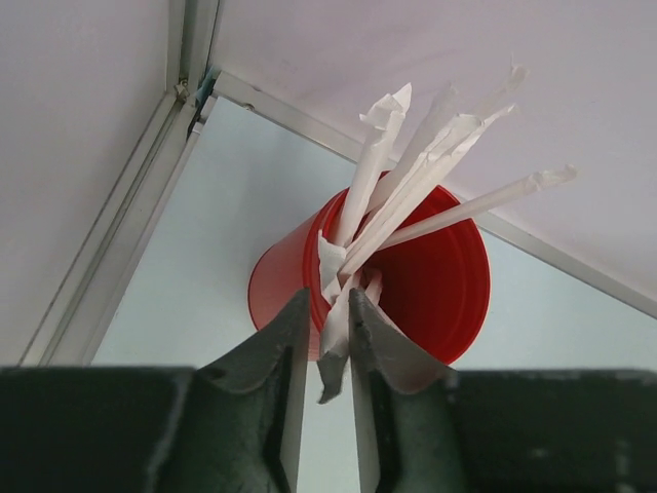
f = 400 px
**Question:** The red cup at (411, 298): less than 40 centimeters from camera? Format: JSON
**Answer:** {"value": true}

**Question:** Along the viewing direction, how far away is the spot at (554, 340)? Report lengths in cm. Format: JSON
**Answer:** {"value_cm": 43.7}

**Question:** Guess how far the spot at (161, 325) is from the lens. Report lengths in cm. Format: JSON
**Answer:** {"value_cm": 28.8}

